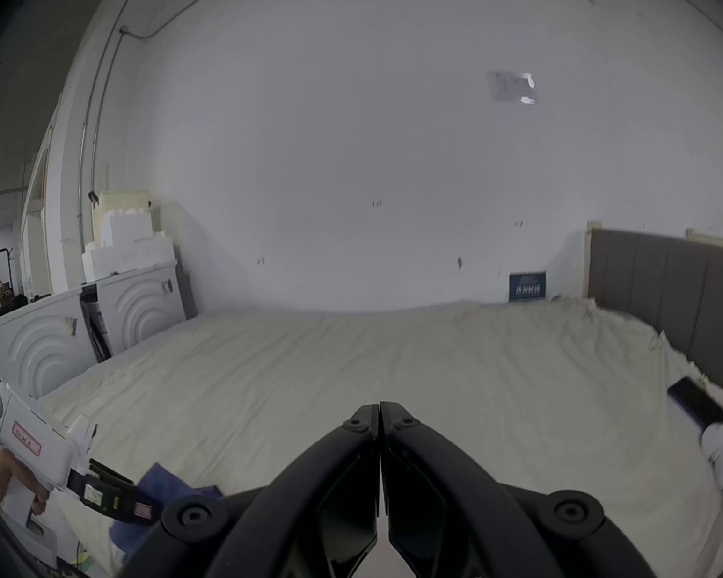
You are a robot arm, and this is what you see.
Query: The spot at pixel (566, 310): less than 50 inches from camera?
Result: yes
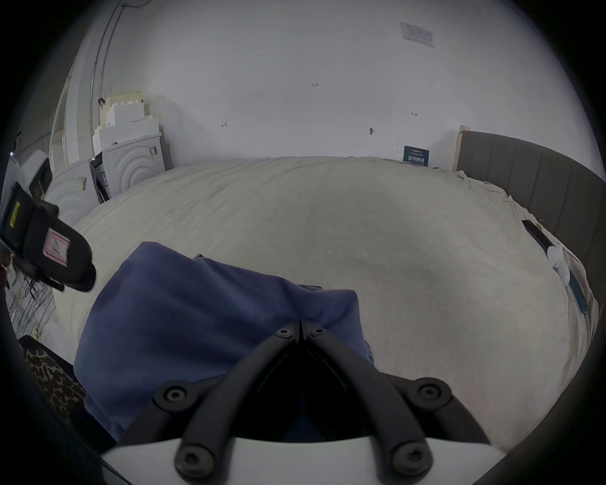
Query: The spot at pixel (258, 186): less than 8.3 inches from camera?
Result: no
